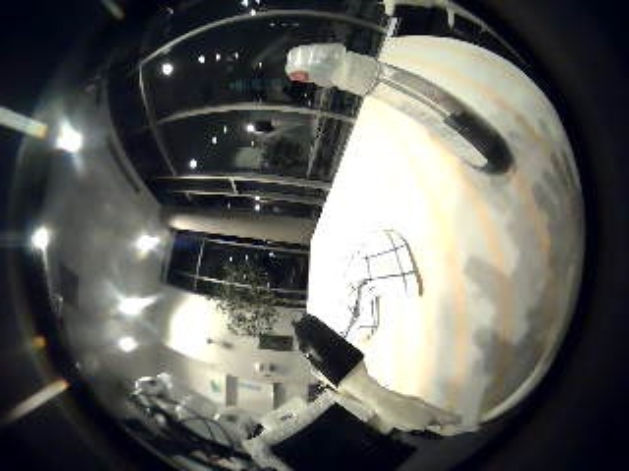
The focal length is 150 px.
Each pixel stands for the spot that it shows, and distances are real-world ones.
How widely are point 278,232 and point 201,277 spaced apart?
2.545 m

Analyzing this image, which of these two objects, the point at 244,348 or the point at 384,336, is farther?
the point at 244,348

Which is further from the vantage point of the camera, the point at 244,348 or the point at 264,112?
the point at 264,112

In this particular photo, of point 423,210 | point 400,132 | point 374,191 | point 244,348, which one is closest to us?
point 423,210

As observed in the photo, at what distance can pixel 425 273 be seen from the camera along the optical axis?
0.202 metres

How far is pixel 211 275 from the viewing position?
344.0cm

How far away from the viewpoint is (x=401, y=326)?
0.222m

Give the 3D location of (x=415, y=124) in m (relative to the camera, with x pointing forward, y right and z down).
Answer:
(0.234, 0.224, -0.234)

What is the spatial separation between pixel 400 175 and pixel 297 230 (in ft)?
8.814

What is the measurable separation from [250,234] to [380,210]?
296.1cm

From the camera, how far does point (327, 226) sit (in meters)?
1.092

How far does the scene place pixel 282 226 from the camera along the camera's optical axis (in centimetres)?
291.8

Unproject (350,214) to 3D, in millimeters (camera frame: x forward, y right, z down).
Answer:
(614, 160, -71)

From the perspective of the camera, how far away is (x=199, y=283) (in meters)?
3.176

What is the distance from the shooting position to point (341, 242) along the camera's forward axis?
2.280ft

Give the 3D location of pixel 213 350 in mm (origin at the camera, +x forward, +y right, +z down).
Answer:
(2236, -2155, 2576)

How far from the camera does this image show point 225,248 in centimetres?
389.9

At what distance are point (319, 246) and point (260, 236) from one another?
2028 mm

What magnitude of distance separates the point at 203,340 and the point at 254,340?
121.3 centimetres

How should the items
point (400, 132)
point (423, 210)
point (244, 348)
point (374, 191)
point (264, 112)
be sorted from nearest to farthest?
1. point (423, 210)
2. point (400, 132)
3. point (374, 191)
4. point (244, 348)
5. point (264, 112)

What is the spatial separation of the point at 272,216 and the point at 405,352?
119.06 inches

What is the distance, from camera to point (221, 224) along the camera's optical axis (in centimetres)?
282.8

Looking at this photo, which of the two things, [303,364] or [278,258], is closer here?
[303,364]
